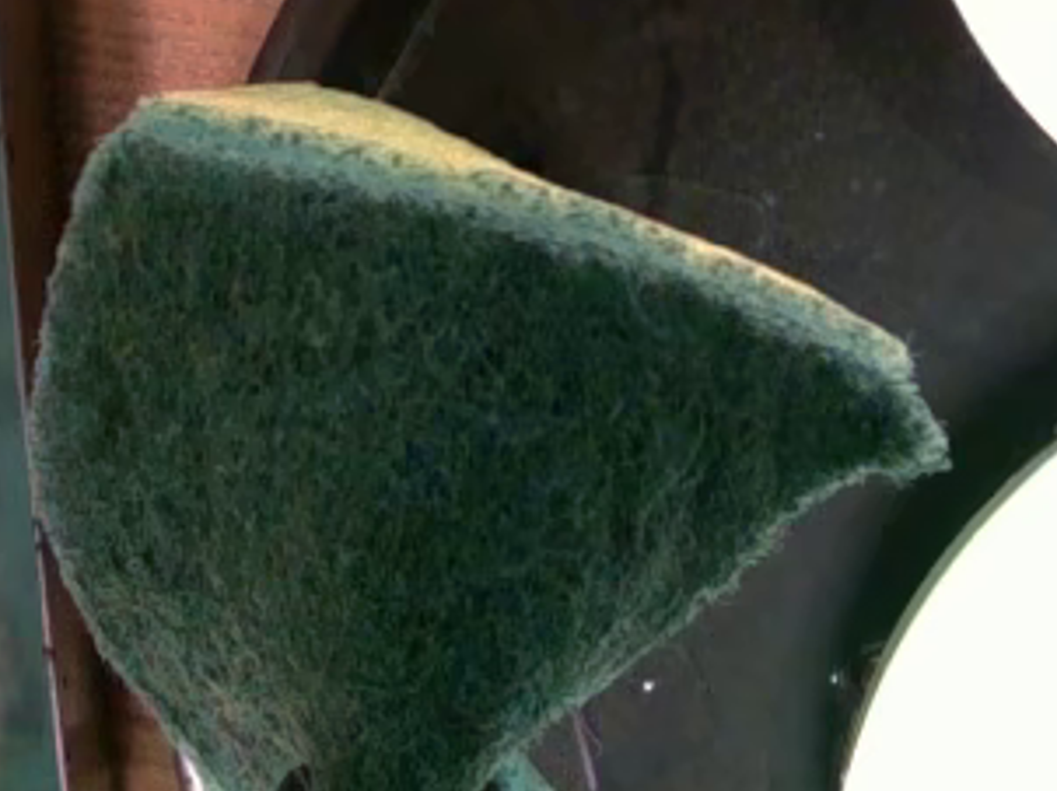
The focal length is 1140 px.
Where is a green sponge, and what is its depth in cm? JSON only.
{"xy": [442, 414], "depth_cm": 8.0}
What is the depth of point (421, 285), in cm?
8.0
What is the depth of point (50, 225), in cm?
19.2
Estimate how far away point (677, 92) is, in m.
0.181
